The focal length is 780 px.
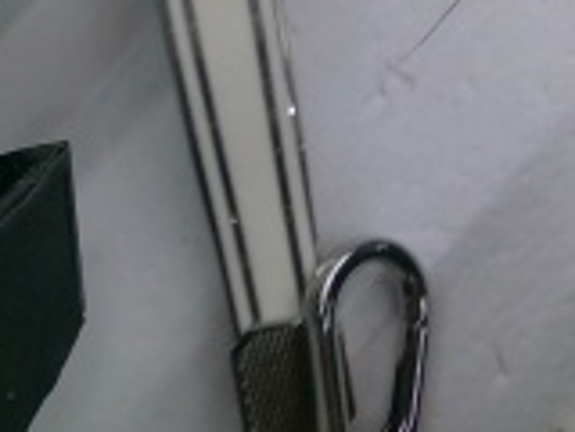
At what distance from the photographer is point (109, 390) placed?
0.410 feet

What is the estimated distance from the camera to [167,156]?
4.95 inches

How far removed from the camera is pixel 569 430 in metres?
0.12

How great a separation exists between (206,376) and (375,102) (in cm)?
5.1

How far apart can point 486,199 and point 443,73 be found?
2.2 cm

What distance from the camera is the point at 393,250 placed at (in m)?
0.12

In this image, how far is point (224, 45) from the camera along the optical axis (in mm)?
109

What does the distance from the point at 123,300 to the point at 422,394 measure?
49mm

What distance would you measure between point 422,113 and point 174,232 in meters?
0.04

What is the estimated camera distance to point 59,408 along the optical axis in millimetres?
125

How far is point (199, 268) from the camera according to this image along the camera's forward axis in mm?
125

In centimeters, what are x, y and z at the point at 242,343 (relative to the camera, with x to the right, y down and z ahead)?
(-0.6, 1.8, 11.5)

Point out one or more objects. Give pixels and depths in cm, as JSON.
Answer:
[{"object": "white strap", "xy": [221, 55], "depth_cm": 11.0}, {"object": "carabiner", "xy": [357, 379], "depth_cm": 12.5}]

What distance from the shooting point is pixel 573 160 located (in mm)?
125

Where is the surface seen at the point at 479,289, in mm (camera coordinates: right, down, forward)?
(31, 12, 125)
